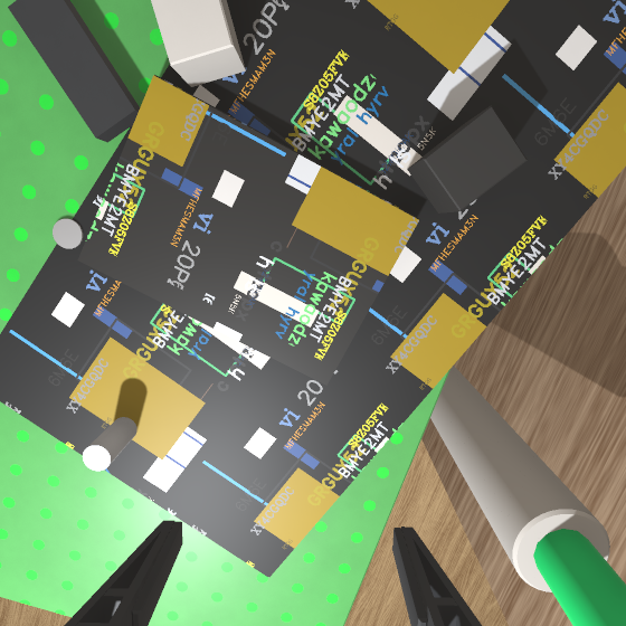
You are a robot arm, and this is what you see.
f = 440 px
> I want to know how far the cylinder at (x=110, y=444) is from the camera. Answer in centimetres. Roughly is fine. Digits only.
37
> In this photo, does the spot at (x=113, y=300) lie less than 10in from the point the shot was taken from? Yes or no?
No.
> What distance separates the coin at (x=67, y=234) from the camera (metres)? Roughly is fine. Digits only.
0.38
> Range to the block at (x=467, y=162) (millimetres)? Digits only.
305
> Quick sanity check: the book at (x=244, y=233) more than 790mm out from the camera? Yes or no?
No.
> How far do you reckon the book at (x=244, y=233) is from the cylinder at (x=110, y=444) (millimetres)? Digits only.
208
